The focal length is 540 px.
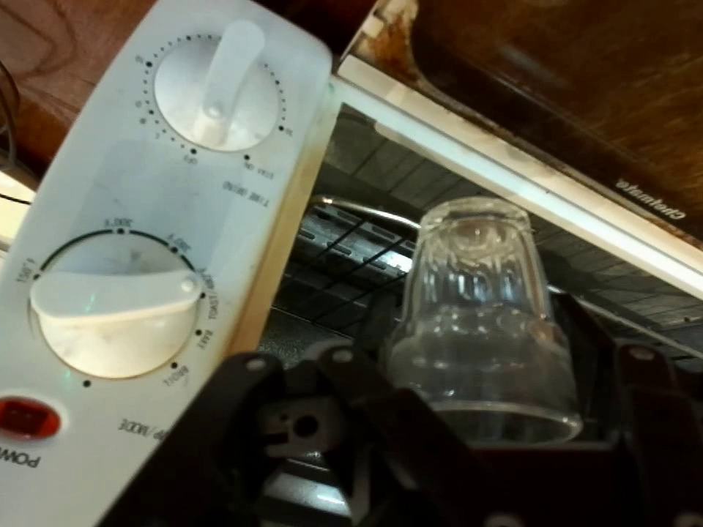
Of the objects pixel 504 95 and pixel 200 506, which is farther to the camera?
pixel 504 95

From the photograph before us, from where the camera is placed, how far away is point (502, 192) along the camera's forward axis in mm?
231

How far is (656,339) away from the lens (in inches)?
13.39

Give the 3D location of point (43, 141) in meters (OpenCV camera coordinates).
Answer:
(-0.223, -0.088, 0.397)

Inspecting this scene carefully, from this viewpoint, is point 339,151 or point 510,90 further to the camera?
point 339,151

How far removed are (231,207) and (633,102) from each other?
0.525 feet

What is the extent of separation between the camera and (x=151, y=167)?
0.163m

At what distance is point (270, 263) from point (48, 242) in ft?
0.205

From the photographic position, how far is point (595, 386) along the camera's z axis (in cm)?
13.8

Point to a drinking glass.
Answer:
(481, 314)

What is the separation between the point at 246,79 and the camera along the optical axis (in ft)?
0.559

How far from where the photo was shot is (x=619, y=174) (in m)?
0.247

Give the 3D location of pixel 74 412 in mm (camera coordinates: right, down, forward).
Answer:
(-71, 38, 140)

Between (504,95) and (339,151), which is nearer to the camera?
(504,95)

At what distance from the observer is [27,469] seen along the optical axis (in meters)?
0.134

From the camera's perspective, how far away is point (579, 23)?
185 mm

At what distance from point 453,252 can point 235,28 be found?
98 mm

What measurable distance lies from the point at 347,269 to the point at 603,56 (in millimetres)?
177
